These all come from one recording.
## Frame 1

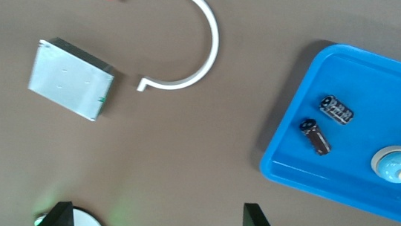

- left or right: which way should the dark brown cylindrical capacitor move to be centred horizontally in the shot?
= left
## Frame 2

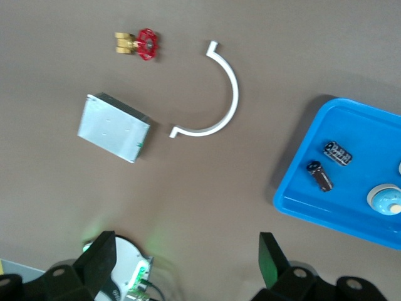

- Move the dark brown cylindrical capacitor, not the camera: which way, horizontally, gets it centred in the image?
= left
